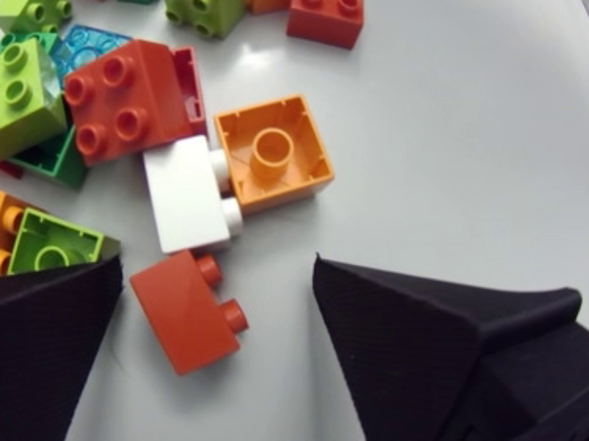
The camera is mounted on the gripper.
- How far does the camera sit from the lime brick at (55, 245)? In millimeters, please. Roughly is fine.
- 101 millimetres.
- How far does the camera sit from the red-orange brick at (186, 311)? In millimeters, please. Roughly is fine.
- 90 millimetres.
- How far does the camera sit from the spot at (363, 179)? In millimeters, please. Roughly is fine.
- 137 millimetres.
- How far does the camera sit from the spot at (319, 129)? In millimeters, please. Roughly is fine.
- 138 millimetres.
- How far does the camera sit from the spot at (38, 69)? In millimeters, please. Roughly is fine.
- 82 millimetres.
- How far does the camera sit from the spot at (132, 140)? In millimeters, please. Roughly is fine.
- 87 millimetres.
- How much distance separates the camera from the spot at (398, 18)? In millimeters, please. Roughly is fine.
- 157 millimetres.
